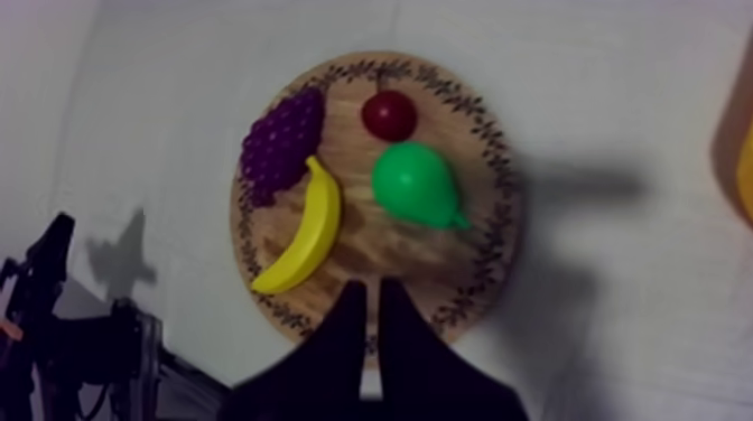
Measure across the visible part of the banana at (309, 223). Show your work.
Real size ≈ 12.4 cm
Opposite edges: (279, 293), (331, 176)
Apparent size = √((331 − 279)² + (293 − 176)²) = 128 px
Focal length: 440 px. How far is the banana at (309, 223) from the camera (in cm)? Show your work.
Distance = focal length × real size ÷ apparent size = 440 × 12.4 ÷ 128 = 42.6 cm
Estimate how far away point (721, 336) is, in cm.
28.4
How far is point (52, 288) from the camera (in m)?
0.398
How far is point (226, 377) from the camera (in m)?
0.467
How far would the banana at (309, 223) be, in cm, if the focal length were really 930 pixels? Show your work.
Distance = focal length × real size ÷ apparent size = 930 × 12.4 ÷ 128 = 90.1 cm
